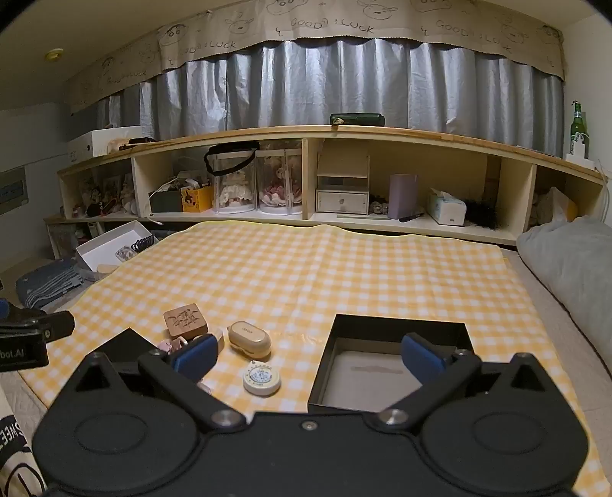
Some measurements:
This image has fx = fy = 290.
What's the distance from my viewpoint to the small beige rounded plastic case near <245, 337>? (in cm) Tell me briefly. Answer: I'd estimate 40.9 cm.
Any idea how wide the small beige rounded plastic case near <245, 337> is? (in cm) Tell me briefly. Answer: Looks like 4.5 cm.
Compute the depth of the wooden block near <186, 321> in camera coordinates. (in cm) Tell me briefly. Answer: That's 42.7 cm.
